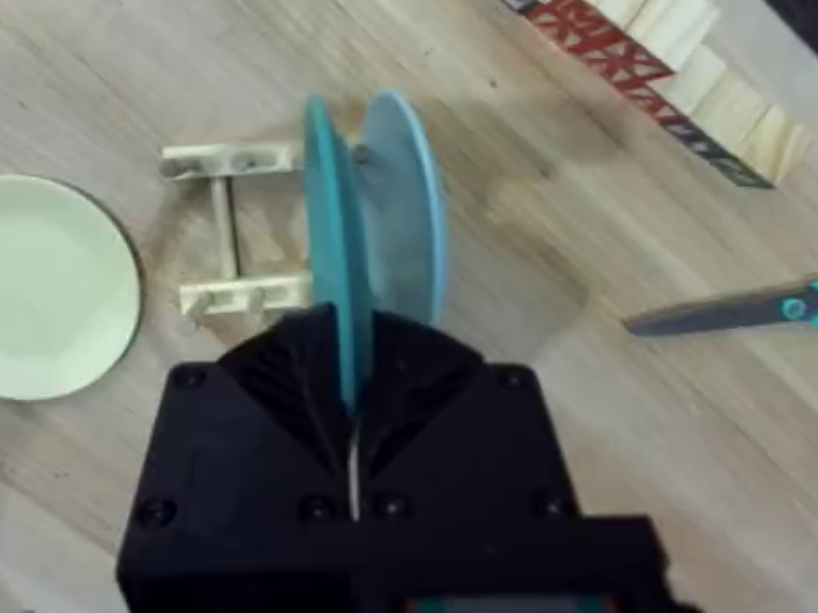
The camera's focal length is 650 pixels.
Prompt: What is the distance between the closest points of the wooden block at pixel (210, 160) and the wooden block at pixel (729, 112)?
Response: 0.188 m.

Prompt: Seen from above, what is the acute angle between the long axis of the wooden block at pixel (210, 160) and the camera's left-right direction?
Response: 3°.

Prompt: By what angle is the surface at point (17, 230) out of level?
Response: 1°.

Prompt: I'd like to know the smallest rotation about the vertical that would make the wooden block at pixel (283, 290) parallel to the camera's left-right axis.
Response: 2°.

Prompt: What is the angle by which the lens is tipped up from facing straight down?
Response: 16°.

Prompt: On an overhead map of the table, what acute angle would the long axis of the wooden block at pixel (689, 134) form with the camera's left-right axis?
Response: 35°.

